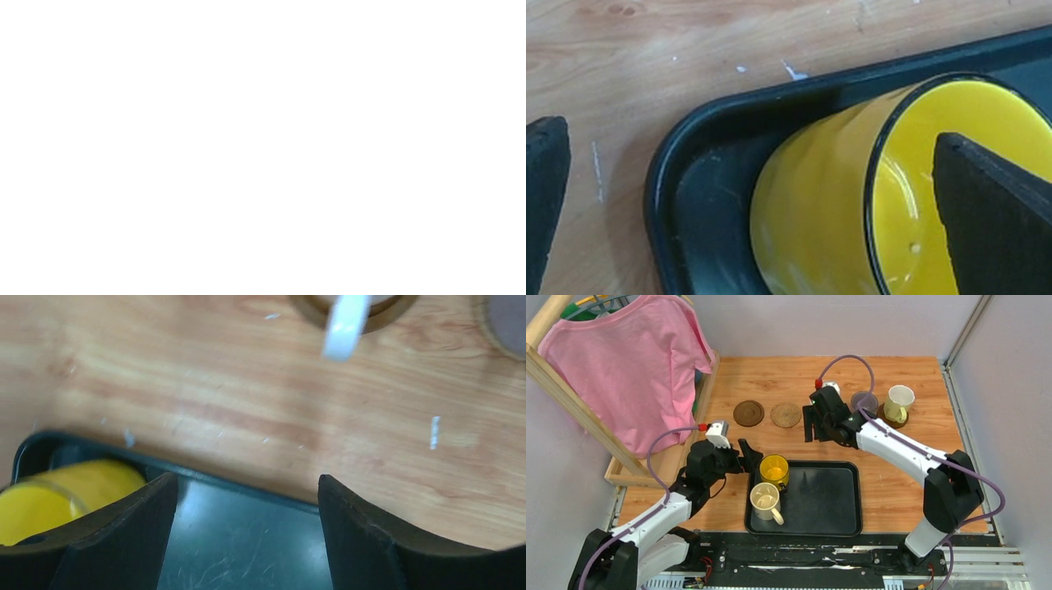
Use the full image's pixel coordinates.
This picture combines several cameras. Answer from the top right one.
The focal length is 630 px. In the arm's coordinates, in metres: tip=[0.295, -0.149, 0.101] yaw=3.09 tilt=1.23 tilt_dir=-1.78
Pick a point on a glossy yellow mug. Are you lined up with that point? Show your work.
Glossy yellow mug: at (863, 224)
Going straight down, the gripper lands at: (664, 175)
Gap right in the picture: about 0.041 m
Gap up in the picture: about -0.017 m
Picture right, in the arm's axes = (cos(yaw), sin(yaw)) = (cos(3.09), sin(3.09)) = (-0.999, 0.052)
Picture up, in the arm's axes = (-sin(yaw), cos(yaw)) = (-0.052, -0.999)
Move = gap right * picture right + gap up * picture up = 0.041 * (-0.999, 0.052) + (-0.017) * (-0.052, -0.999) = (-0.040, 0.019) m
Goal = tip + move = (0.295, -0.149) + (-0.040, 0.019) = (0.255, -0.130) m
Length of the move = sqrt((-0.040)^2 + 0.019^2) = 0.044 m
Lined up (within 0.02 m)? 0.044 >= 0.02, so no
